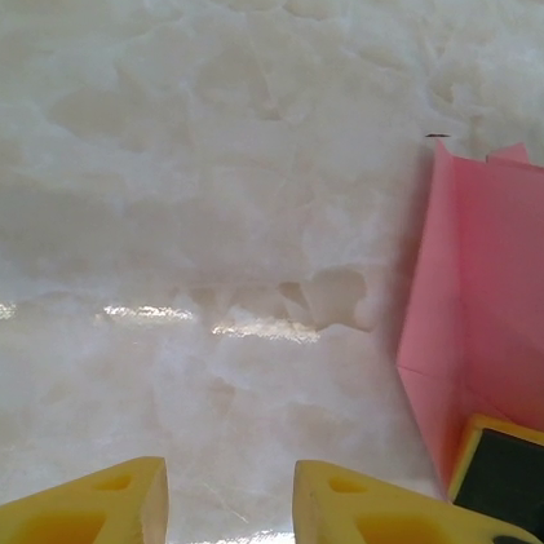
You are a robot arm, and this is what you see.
To be in line with the folded pink paper at (508, 281), the fingertips should slide 0.112 metres right.
The gripper's remaining advance to be level with the folded pink paper at (508, 281) is 0.119 metres.
